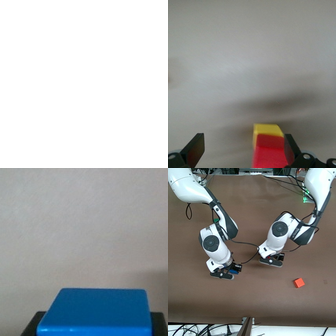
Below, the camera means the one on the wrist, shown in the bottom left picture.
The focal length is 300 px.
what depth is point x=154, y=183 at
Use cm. 25.7 cm.
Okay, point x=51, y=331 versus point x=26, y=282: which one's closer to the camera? Point x=51, y=331.
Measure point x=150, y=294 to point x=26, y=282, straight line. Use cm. 11.9 cm.
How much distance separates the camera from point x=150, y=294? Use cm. 27.3 cm.
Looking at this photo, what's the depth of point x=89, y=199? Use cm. 27.6 cm.
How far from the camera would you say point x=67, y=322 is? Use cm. 13.0 cm.
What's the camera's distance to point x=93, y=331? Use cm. 12.4 cm.
